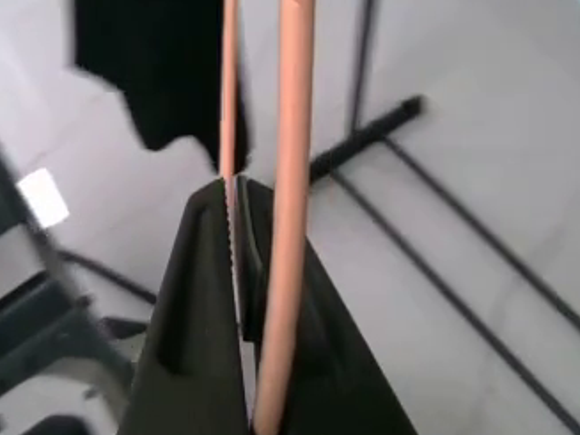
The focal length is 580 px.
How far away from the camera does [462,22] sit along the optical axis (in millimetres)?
1483

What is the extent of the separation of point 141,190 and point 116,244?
5.48 inches

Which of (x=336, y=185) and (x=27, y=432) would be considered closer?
(x=27, y=432)

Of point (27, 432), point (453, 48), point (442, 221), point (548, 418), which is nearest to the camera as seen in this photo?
point (27, 432)

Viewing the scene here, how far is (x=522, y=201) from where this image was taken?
1.26 m

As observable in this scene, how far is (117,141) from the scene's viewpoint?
1323mm

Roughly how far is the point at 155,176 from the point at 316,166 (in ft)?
1.18

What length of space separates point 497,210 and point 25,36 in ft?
4.12

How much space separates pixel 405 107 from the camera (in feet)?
4.34

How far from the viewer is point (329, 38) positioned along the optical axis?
1450 millimetres

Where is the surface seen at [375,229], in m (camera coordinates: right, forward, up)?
(0.166, 1.226, -0.026)

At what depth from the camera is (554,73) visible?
1.40m

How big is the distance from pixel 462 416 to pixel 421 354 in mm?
121

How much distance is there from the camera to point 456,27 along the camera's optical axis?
1.48 meters

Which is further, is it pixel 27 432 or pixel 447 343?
pixel 447 343

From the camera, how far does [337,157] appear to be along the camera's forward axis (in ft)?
4.19

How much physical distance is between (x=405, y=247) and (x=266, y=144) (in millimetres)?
376

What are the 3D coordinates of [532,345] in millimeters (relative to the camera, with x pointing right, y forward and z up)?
(426, 1121, -229)

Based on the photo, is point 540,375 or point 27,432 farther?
point 540,375

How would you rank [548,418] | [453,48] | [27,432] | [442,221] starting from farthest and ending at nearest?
[453,48] → [442,221] → [548,418] → [27,432]

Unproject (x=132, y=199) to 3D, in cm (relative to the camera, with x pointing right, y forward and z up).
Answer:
(-35.3, 124.7, 3.9)

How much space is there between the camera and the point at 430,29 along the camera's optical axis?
1.48m

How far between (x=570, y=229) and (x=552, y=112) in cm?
28.2
